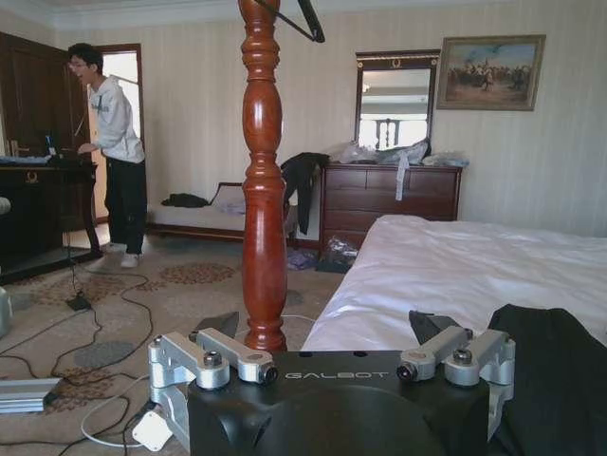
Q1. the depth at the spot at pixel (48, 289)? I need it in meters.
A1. Roughly 2.40 m.

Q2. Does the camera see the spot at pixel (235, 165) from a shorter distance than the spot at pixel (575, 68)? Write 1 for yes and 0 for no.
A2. 0

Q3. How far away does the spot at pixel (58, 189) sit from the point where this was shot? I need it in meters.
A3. Roughly 2.94 m.

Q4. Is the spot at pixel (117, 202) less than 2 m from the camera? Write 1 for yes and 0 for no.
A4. 0

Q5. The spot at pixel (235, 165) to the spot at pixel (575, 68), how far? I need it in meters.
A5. Roughly 3.17 m.

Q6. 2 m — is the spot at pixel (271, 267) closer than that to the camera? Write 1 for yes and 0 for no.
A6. 1

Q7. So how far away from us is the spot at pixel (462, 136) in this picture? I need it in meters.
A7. Roughly 3.38 m.

